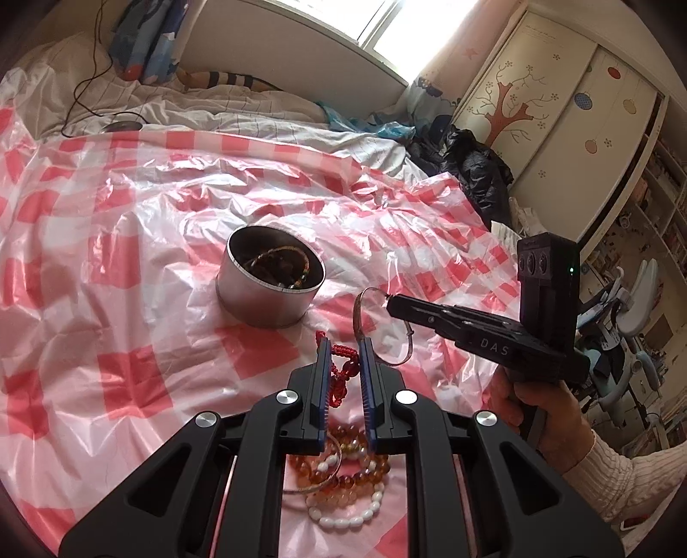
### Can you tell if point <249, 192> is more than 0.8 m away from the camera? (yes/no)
no

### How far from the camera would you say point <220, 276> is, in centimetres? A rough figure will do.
approx. 23 cm

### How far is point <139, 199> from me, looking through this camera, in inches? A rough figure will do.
approx. 9 in

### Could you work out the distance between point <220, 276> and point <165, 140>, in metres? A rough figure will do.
approx. 0.35 m

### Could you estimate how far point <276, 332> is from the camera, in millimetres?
approx. 229 mm

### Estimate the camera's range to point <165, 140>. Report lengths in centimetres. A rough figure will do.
approx. 35 cm

